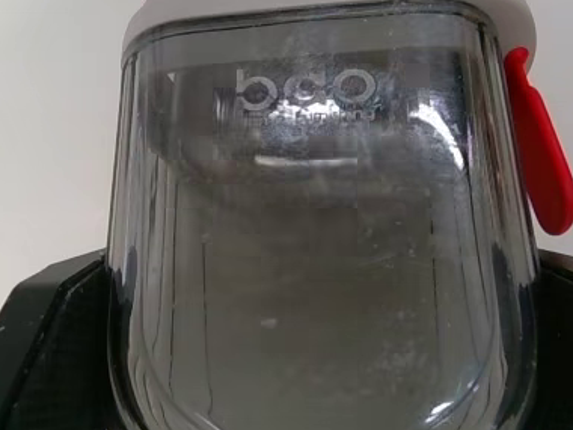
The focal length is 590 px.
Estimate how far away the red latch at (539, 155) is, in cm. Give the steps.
Real size ≈ 3.1 cm
Opposite edges: (506, 54), (565, 230)
Size in pixels = √((565 − 506)² + (230 − 54)²) = 186 px
Distance = focal length × real size ÷ size in pixels = 590 × 3.1 ÷ 186 = 9.8 cm
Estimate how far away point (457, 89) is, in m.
0.087
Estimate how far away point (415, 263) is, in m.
0.082
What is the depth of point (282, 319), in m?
0.083
